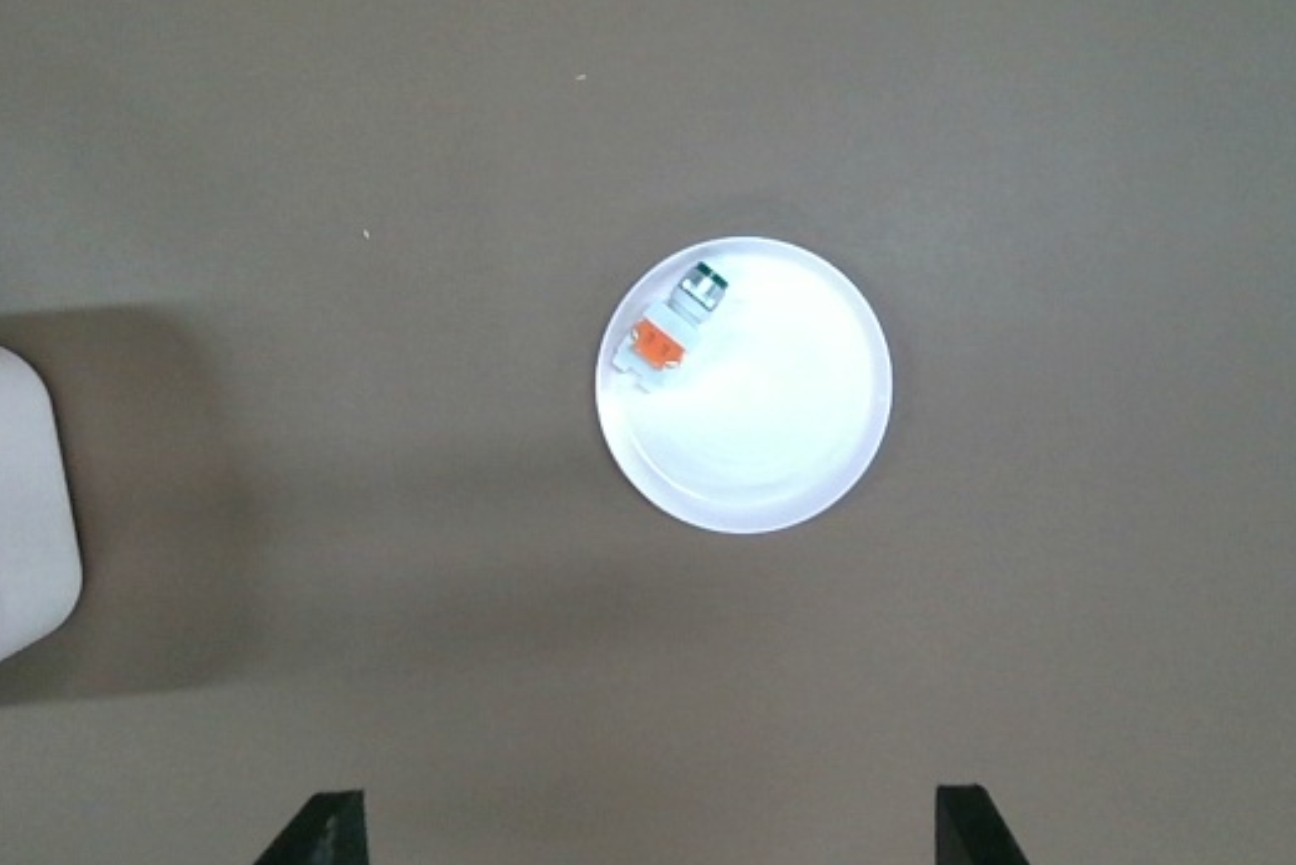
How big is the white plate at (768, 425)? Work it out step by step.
True span ≈ 18.4 cm
Opposite edges: (596, 385), (891, 385)
Span in the image = 891 − 596 = 295 px
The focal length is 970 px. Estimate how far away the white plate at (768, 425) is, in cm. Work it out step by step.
Depth = focal length × true span ÷ span in the image = 970 × 18.4 ÷ 295 = 60.5 cm
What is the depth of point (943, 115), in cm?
59.6
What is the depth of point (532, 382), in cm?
61.9
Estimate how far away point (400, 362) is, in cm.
61.9
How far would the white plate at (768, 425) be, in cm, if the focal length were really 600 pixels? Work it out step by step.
Depth = focal length × true span ÷ span in the image = 600 × 18.4 ÷ 295 = 37.4 cm
